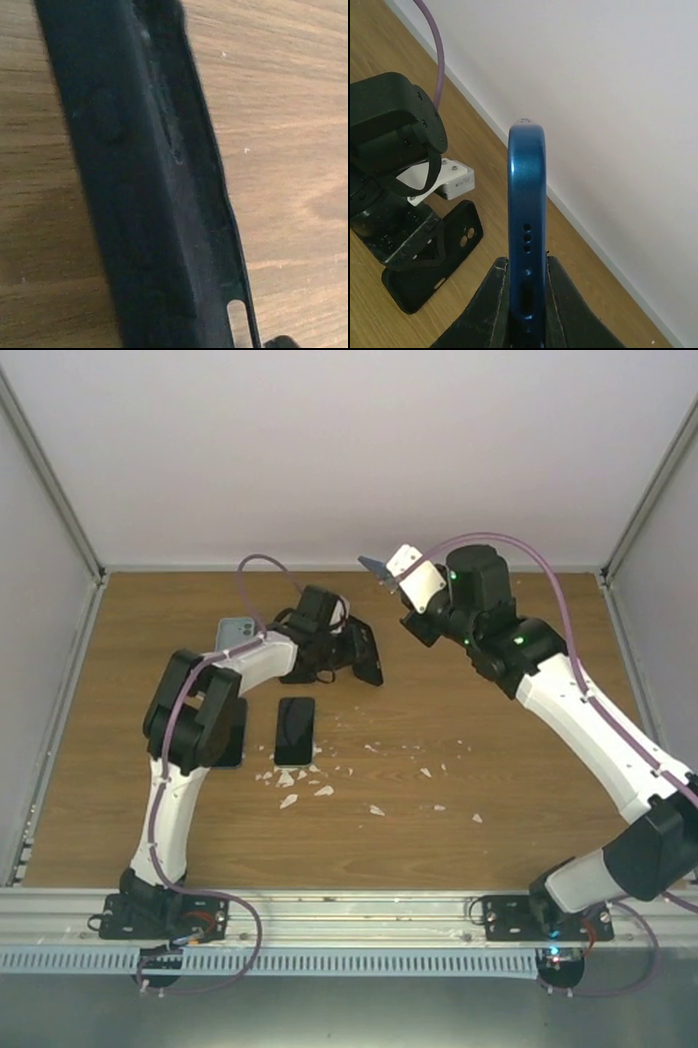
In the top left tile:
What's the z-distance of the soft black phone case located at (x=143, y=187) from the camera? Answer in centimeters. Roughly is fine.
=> 6 cm.
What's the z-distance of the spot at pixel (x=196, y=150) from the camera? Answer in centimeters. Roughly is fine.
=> 12 cm.
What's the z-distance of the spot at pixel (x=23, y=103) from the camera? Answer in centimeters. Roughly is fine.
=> 11 cm.
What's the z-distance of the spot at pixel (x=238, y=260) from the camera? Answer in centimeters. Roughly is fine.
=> 13 cm.
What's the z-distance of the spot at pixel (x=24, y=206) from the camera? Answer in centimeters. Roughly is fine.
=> 11 cm.
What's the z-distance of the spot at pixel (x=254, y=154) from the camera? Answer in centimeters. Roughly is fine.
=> 15 cm.
